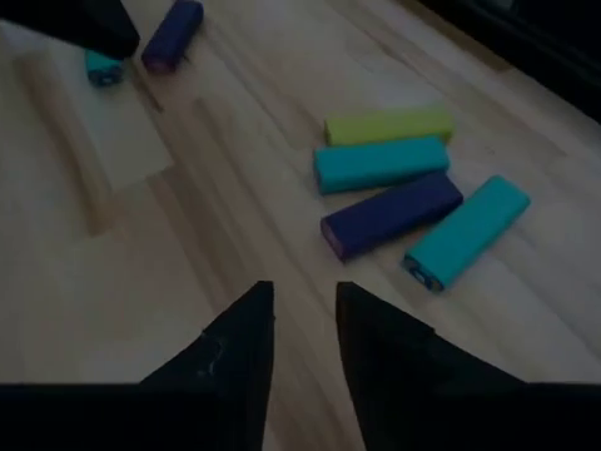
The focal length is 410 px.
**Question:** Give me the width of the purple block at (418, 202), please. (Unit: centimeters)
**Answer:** 2.5 cm

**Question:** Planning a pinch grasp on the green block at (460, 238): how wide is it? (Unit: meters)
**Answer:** 0.024 m

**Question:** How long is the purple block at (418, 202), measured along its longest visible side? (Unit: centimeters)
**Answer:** 7.7 cm

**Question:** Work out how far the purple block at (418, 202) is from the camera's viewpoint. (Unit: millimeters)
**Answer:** 218 mm

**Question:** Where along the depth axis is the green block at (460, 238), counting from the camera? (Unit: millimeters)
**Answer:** 205 mm

